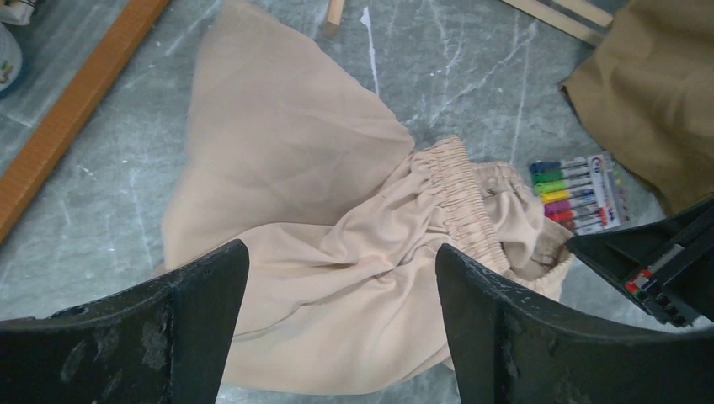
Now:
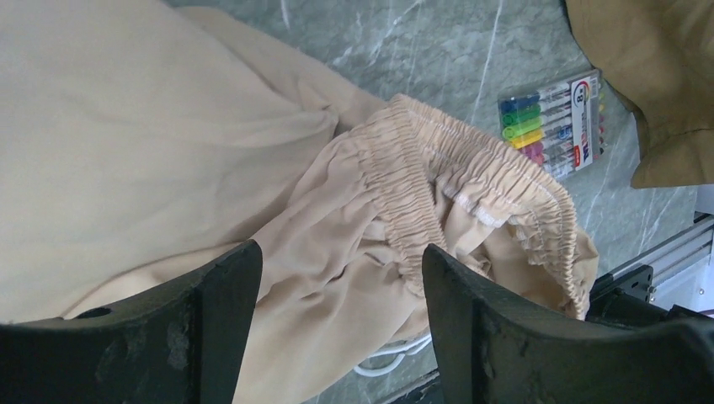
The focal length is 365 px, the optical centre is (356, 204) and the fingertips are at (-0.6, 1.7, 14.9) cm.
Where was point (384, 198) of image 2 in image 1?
[445, 192]
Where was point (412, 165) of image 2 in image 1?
[466, 171]
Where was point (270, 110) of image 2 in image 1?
[380, 116]
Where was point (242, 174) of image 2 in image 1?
[355, 157]
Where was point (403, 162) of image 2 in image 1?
[459, 169]
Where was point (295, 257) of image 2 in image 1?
[379, 233]
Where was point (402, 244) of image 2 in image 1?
[459, 233]
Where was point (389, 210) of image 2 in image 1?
[449, 202]
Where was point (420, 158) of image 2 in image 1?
[472, 168]
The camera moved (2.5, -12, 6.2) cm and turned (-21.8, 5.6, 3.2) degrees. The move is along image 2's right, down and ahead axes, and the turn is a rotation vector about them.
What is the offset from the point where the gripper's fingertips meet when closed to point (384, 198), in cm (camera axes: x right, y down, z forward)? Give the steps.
Same point in image 1: (445, 192)
Lens distortion: small
With the camera's turn undone = (445, 192) rotated by (21.8, -5.6, -3.2) degrees = (409, 41)
Shift in y = 41 - 198 = -157 px
Pixels from centre = 41 - 204 = -163 px
Depth = (focal length * move down - pixels from centre * move ahead) / shift = (365 * (-12) - (-163) * 6.2) / (-157) = (-4380 - (-1010.6)) / (-157) = -3369.4 / (-157) = 21.5 cm
Right of the camera = (x - centre x) * depth / focal length = (384 - 356) * 21.5 / 365 = 1.6 cm
Down from the camera = (y - centre y) * depth / focal length = (198 - 204) * 21.5 / 365 = -0.4 cm
Offset = (right, down, depth) - fingertips = (1.6, -0.4, 21.5) - (-0.6, 1.7, 14.9) = (2.2, -2.1, 6.6) cm
Between the fingers? no
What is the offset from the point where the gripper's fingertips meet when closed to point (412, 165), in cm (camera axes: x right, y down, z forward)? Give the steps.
Same point in image 1: (466, 171)
Lens distortion: small
With the camera's turn undone = (466, 171) rotated by (21.8, -5.6, -3.2) degrees = (432, 15)
Shift in y = 15 - 165 = -150 px
Pixels from centre = 15 - 204 = -189 px
Depth = (focal length * move down - pixels from centre * move ahead) / shift = (365 * (-12) - (-189) * 6.2) / (-150) = (-4380 - (-1171.8)) / (-150) = -3208.2 / (-150) = 21.4 cm
Right of the camera = (x - centre x) * depth / focal length = (412 - 356) * 21.4 / 365 = 3.3 cm
Down from the camera = (y - centre y) * depth / focal length = (165 - 204) * 21.4 / 365 = -2.3 cm
Offset = (right, down, depth) - fingertips = (3.3, -2.3, 21.4) - (-0.6, 1.7, 14.9) = (3.9, -4.0, 6.5) cm
Between the fingers? no
